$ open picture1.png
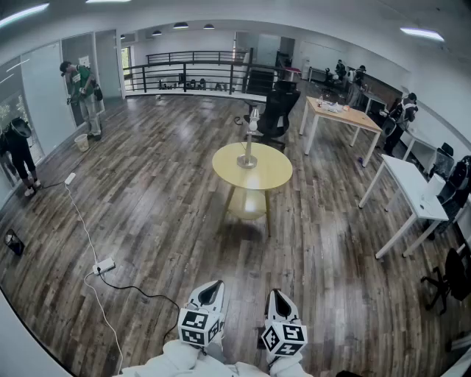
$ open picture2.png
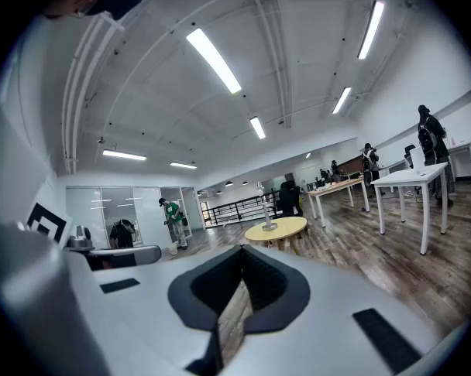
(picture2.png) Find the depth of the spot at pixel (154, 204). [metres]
4.04
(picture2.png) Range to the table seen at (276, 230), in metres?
0.95
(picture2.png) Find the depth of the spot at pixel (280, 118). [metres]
2.96
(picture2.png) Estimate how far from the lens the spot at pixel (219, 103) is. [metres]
2.89
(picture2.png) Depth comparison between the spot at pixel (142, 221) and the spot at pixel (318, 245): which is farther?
spot at pixel (142, 221)
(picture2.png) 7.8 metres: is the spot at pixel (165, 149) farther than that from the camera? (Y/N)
N
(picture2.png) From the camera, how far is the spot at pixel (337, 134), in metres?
3.49
